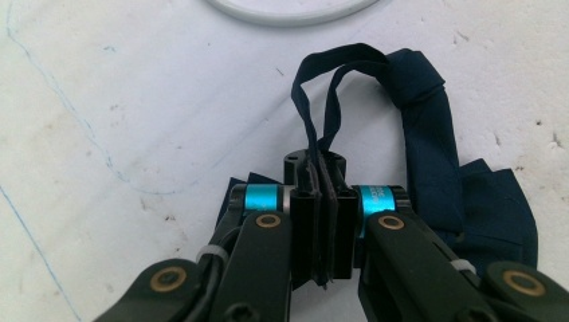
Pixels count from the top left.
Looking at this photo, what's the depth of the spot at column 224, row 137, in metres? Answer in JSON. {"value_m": 0.136}
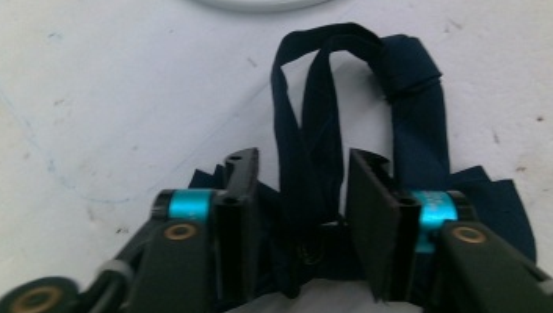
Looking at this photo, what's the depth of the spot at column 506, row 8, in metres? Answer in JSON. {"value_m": 0.135}
